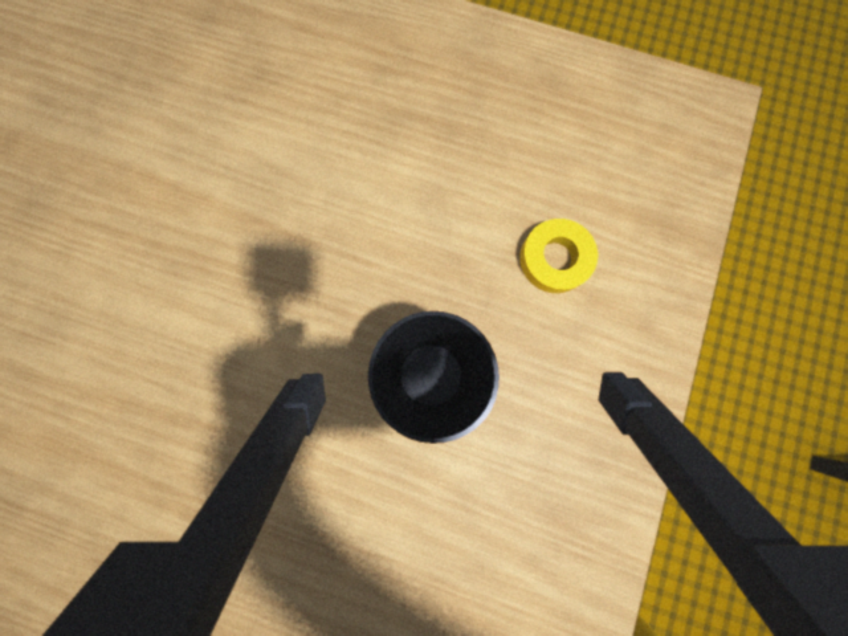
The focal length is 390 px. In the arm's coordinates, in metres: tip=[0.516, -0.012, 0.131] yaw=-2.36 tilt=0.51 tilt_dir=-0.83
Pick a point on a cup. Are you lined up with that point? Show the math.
Cup: pixel (433, 376)
Going straight down, the gripper lands at: (439, 379)
Gap right in the image ≈ -0.004 m
Gap up in the image ≈ 0.001 m
Image right, in the arm's axes = (cos(yaw), sin(yaw)) = (cos(-2.36), sin(-2.36)) = (-0.710, -0.704)
Image up, in the arm's axes = (-sin(yaw), cos(yaw)) = (0.704, -0.710)
Move = gap right × image right + gap up × image up = -0.004 × (-0.710, -0.704) + 0.001 × (0.704, -0.710) = (0.004, 0.002) m
Target = tip + move = (0.516, -0.012) + (0.004, 0.002) = (0.520, -0.010) m
Length of the move = √(0.004² + 0.002²) = 0.004 m
Lined up (within 0.02 m)? 0.004 < 0.02, so yes
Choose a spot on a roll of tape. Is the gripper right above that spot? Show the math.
Roll of tape: pixel (571, 243)
Going straight down, the gripper lands at: (439, 379)
Gap right in the image ≈ 0.124 m
Gap up in the image ≈ 0.124 m
Image right, in the arm's axes = (cos(yaw), sin(yaw)) = (cos(-2.36), sin(-2.36)) = (-0.710, -0.704)
Image up, in the arm's axes = (-sin(yaw), cos(yaw)) = (0.704, -0.710)
Move = gap right × image right + gap up × image up = 0.124 × (-0.710, -0.704) + 0.124 × (0.704, -0.710) = (-0.001, -0.175) m
Target = tip + move = (0.516, -0.012) + (-0.001, -0.175) = (0.515, -0.187) m
Length of the move = √((-0.001)² + (-0.175)²) = 0.175 m
Lined up (within 0.02 m)? 0.175 ≥ 0.02, so no
